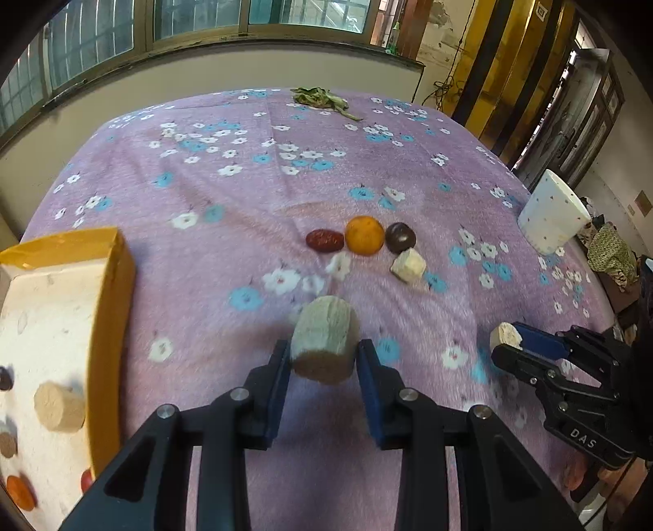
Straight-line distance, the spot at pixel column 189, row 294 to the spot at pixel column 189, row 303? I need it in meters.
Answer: Around 0.007 m.
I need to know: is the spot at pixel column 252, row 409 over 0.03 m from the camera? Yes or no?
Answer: Yes.
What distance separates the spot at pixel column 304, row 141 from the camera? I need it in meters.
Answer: Around 0.301 m.
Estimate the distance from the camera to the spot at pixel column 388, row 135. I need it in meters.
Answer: Around 0.357 m.
